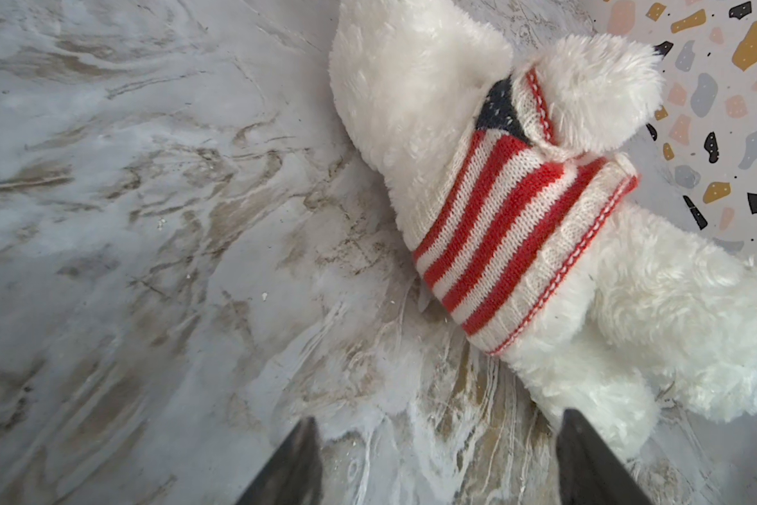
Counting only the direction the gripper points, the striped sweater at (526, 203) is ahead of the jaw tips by 112mm.
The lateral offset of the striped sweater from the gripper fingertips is 41mm to the right.
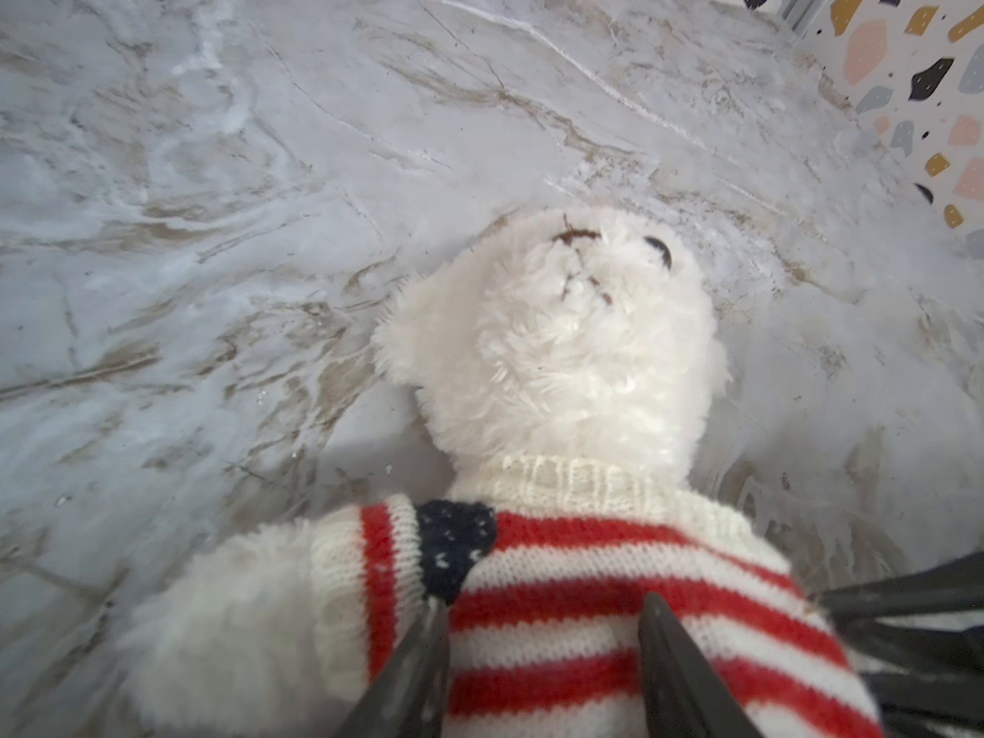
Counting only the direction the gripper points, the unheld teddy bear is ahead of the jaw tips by 62mm.
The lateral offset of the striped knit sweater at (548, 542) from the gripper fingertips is 2mm to the right.
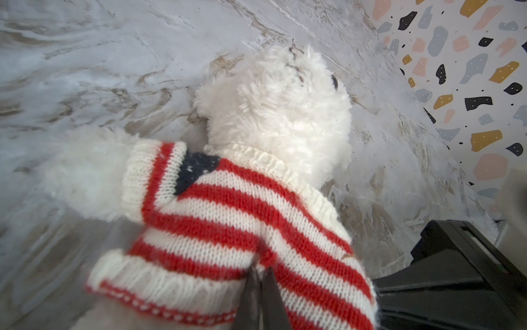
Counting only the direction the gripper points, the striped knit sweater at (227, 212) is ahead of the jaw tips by 13mm.
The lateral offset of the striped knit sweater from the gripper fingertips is 15mm to the left.
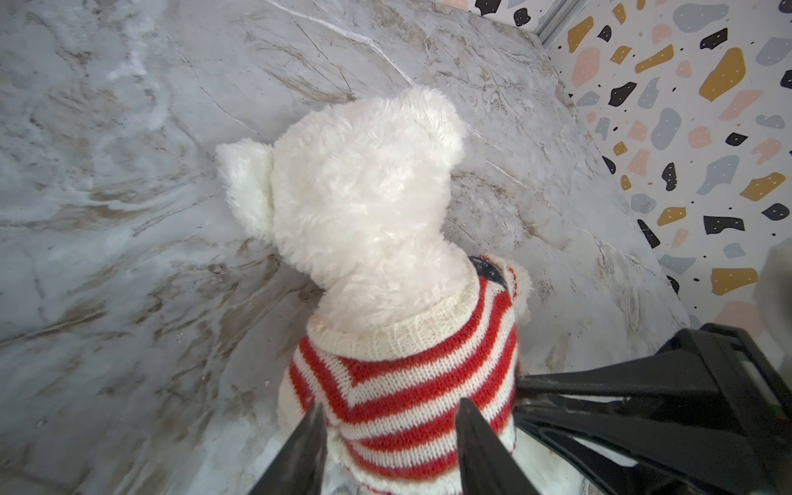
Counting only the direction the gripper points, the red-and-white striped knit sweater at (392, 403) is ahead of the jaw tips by 25mm.
